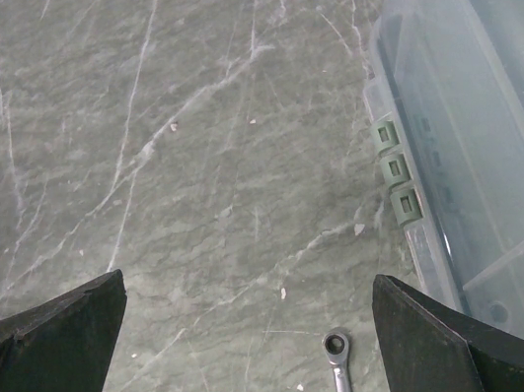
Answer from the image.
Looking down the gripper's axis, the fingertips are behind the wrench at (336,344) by 5.1 centimetres.
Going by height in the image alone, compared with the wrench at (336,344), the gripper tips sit higher.
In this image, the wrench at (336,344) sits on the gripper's right.
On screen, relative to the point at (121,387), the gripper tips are higher.
